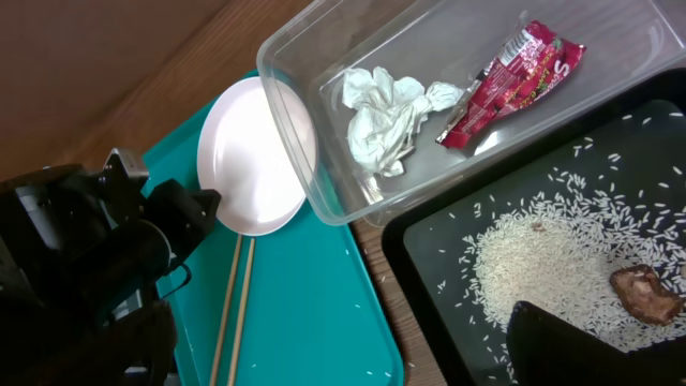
- how far left-right is the black tray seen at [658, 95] relative to the hand
- Right: 24.9cm
- Estimate how much forward motion is left before the fingertips draw even with the black tray.
- Approximately 20.8cm
- For the gripper to line up with the black tray, what vertical move in the gripper frame is needed?
- Up: 2.7cm
- I'm aiming for the red wrapper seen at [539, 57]: left or right from here?
- Right
- How far ahead of the fingertips, along the gripper's axis, is the chopstick seen at [239, 240]?
- Approximately 30.2cm
